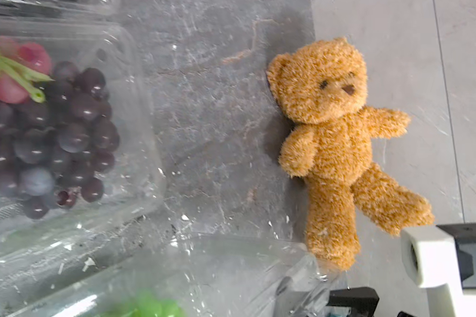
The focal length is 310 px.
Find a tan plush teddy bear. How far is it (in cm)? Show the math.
Location: (319, 78)
Edge pixels: (311, 44), (372, 221)
Span in pixels = √((372 − 311)² + (221 − 44)²) = 187 px
Actual span ≈ 26.2 cm
Distance from the camera = focal length × actual span ÷ span in pixels = 310 × 26.2 ÷ 187 = 43.4 cm
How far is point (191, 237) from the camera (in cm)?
33.9
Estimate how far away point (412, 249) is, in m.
0.198
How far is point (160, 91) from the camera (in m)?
0.326
